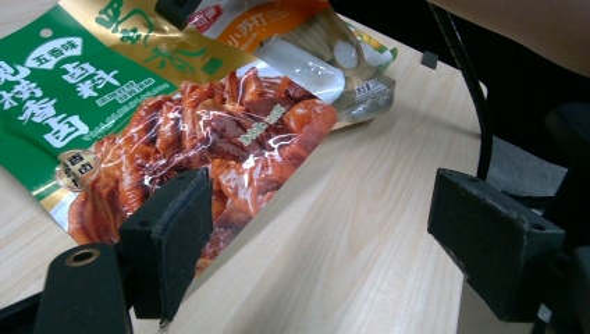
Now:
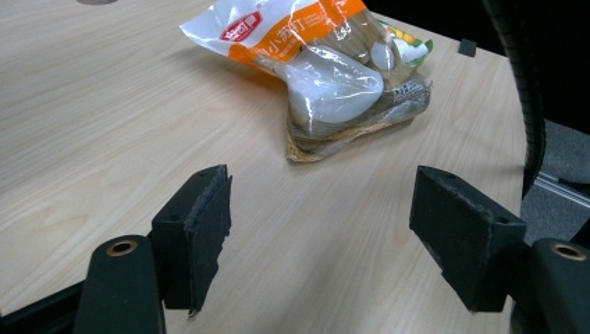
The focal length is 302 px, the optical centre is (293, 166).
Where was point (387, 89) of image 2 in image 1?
[349, 88]
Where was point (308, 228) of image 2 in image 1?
[256, 233]
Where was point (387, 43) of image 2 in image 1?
[351, 43]
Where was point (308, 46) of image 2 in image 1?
[269, 41]
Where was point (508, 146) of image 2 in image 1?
[463, 156]
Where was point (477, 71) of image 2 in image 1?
[438, 83]
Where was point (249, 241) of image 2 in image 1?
hidden
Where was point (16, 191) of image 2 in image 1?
out of view
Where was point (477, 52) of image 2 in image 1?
[438, 65]
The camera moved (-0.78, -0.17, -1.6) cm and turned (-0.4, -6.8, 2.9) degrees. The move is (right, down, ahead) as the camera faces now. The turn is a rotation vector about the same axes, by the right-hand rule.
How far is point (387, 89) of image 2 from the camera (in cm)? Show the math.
In image 1: (349, 88)
Lens distortion: small
With the camera's turn undone = (349, 88) rotated by (0.4, 6.8, -2.9) degrees = (383, 80)
Shift in y = 80 - 89 = -9 px, too small to triangulate
Depth by eye ≈ 24.3 cm
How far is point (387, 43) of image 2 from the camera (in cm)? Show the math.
In image 1: (351, 43)
Lens distortion: small
With the camera's turn undone = (351, 43) rotated by (0.4, 6.8, -2.9) degrees = (383, 33)
Shift in y = 33 - 43 = -10 px
Pixels from centre = 33 - 166 = -133 px
Depth = (focal length * move down - pixels from centre * move ahead) / shift = (302 * (-0.17) - (-133) * (-1.6)) / (-10) = (-51.34 - 212.8) / (-10) = -264.14 / (-10) = 26.4 cm
